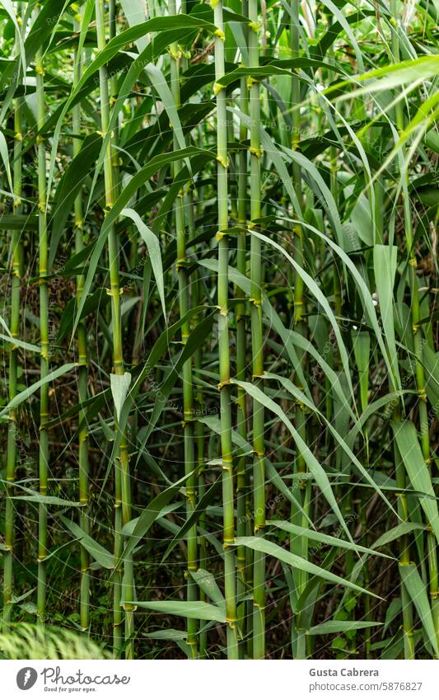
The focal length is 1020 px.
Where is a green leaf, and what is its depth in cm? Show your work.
Location: (301, 447)
Opposite edges: (235, 379), (352, 541)
Span in the image = sqrt((352 - 235)**2 + (541 - 379)**2) = 200 px
Real span ~ 44.2 cm
Distance from the camera = focal length * real span / span in the image = 1020 * 44.2 / 200 = 225.4 cm
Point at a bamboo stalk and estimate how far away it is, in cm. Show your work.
Location: (245, 356)
Opposite edges: (240, 653), (245, 0)
Span in the image = sqrt((245 - 240)**2 + (653 - 0)**2) = 653 px
Real span ~ 172.1 cm
Distance from the camera = focal length * real span / span in the image = 1020 * 172.1 / 653 = 268.8 cm
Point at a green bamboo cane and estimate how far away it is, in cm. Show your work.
Location: (82, 380)
Opposite edges: (77, 19), (87, 627)
Span in the image = sqrt((87 - 77)**2 + (627 - 19)**2) = 608 px
Real span ~ 164.4 cm
Distance from the camera = focal length * real span / span in the image = 1020 * 164.4 / 608 = 275.8 cm
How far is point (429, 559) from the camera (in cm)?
264.0
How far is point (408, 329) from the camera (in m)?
2.677
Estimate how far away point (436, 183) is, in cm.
273.1
